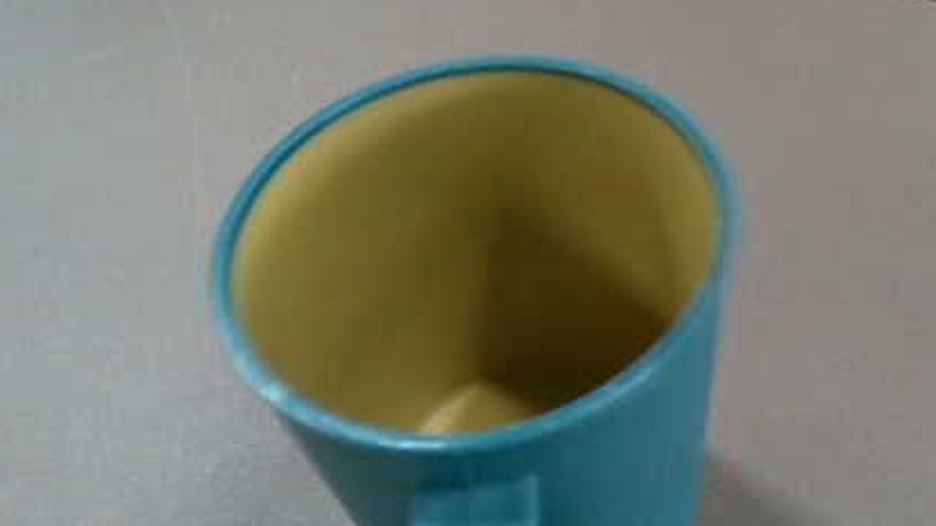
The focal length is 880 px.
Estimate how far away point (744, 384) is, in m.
0.23
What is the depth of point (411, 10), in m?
0.35
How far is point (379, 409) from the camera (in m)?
0.20
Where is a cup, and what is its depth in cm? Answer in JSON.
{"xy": [472, 266], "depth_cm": 19.6}
